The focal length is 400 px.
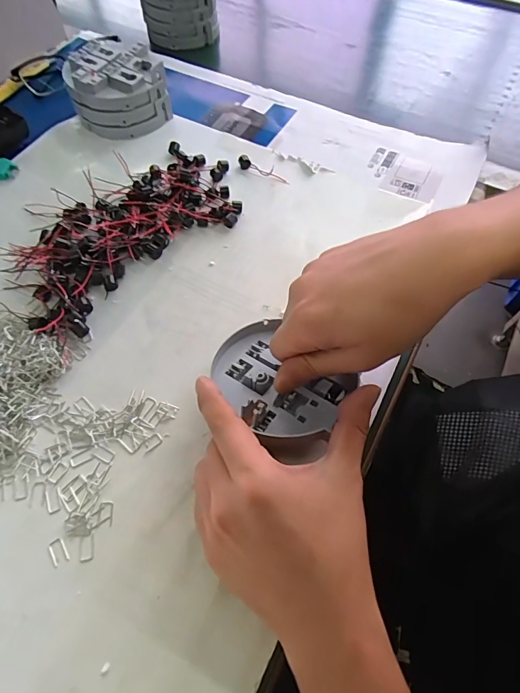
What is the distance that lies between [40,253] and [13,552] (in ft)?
0.77

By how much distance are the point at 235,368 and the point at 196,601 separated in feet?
0.49

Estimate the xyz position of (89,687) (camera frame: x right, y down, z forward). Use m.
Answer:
(-0.095, 0.190, 0.223)

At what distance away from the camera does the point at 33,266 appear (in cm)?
34.3

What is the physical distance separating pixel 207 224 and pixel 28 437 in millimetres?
241

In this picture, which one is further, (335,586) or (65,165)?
(65,165)

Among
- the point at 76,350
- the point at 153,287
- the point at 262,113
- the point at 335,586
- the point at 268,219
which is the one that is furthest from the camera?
the point at 262,113

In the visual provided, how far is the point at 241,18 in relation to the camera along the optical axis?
0.61 meters

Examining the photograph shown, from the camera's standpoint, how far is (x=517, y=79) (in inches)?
20.84

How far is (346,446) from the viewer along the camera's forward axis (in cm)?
23.6

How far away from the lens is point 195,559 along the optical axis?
0.826 ft

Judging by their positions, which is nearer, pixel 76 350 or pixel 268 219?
pixel 76 350

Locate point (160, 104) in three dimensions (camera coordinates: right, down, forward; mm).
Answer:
(-110, -270, 446)

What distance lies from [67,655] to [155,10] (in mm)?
702

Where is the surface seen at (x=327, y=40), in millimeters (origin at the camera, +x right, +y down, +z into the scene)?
(99, -445, 582)

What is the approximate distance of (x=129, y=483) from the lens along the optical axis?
0.907ft

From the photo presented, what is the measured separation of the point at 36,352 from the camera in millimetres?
310

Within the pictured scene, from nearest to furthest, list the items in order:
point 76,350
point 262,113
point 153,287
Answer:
point 76,350
point 153,287
point 262,113

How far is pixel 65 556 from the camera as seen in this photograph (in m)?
0.26

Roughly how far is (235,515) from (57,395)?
178 mm

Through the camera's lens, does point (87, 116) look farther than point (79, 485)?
Yes

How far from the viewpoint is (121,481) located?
27.7 cm

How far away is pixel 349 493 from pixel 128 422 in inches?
6.52
